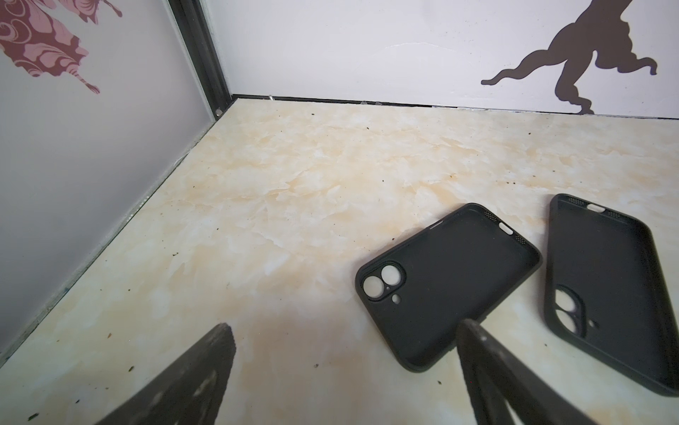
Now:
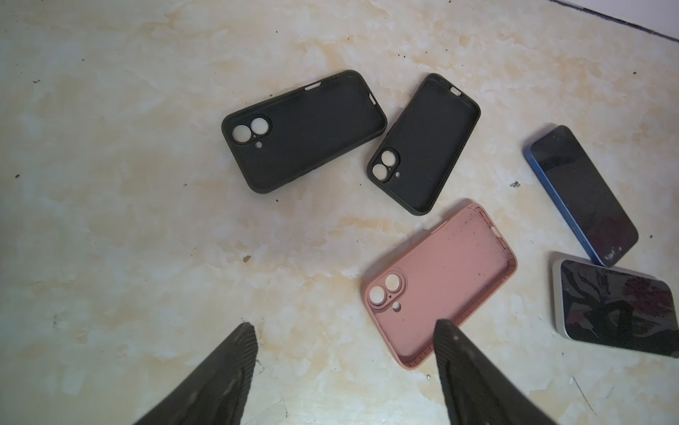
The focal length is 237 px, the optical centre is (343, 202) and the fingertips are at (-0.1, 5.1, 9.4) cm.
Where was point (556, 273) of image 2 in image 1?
out of view
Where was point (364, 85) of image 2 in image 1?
[490, 215]
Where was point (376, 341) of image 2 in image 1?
out of view
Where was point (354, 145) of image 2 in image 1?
[514, 287]
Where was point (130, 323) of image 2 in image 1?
out of view
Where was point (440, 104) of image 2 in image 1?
[585, 224]
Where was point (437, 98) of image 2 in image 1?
[577, 218]
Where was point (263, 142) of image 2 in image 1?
[400, 295]
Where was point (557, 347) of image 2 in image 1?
out of view
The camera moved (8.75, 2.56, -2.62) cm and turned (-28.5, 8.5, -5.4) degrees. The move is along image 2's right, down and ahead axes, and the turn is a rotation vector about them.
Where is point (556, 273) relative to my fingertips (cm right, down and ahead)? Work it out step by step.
In image 1: out of view, so can't triangulate
Estimated depth: about 23.7 cm
Right of the camera: about 21.4 cm
Down from the camera: about 6.7 cm
Offset = (right, down, depth) - fingertips = (21.4, 6.7, 23.7) - (-0.1, 5.1, 9.4) = (21.5, 1.6, 14.3) cm
Between the fingers? no
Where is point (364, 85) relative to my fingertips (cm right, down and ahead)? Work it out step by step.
In image 1: (490, 215)
Lens distortion: small
With the camera's turn undone = (490, 215) rotated by (28.5, -8.5, 5.4) degrees = (458, 107)
Disparity in x = 458 - 364 = 94 px
Pixels from centre = 458 - 343 = 115 px
Depth = (focal length * move right - pixels from centre * move ahead) / disparity = (237 * 8.75 - 115 * (-2.62)) / 94 = (2073.75 - (-301.3)) / 94 = 2375.05 / 94 = 25.3 cm
Right of the camera: about 2.3 cm
Down from the camera: about -11.7 cm
Offset = (right, down, depth) - fingertips = (2.3, -11.7, 25.3) - (-0.1, 5.1, 9.4) = (2.4, -16.8, 15.9) cm
Between the fingers? no
